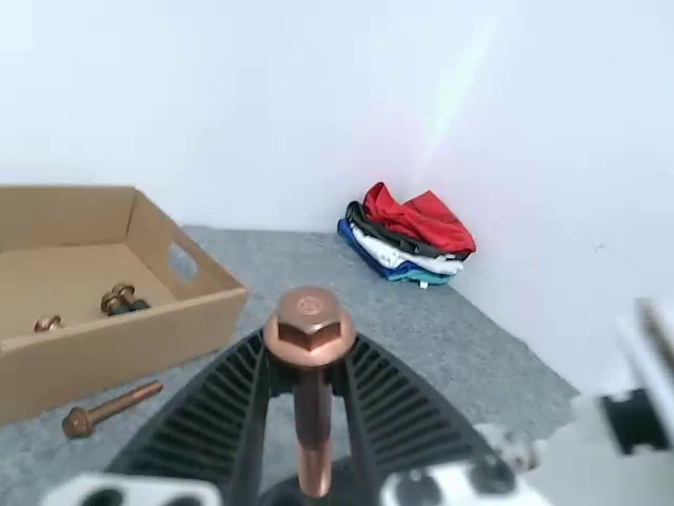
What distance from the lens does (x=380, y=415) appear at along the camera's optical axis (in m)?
0.090

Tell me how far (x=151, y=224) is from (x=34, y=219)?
10.2 centimetres

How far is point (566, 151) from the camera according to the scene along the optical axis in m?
0.665

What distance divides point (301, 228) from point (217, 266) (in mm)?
318

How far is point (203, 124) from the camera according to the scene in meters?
0.547

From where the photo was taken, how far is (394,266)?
0.704m

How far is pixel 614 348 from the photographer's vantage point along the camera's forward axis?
2.081 ft

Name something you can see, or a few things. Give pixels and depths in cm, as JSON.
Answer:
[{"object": "held bolt", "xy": [309, 363], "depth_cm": 10.6}]

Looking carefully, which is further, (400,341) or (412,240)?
(412,240)

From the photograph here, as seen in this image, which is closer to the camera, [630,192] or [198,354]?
[198,354]

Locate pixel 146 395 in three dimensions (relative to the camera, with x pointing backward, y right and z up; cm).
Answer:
(-35.3, -13.9, -10.5)

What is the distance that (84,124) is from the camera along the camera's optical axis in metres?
0.470

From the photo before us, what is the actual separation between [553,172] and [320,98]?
0.345 m

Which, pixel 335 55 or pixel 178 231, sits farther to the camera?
pixel 335 55

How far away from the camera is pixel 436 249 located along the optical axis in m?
0.726

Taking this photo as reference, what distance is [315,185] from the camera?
70.8 centimetres

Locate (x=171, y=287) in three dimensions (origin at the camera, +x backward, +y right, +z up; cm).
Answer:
(-47.8, -16.4, -3.4)

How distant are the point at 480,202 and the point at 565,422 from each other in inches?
13.53
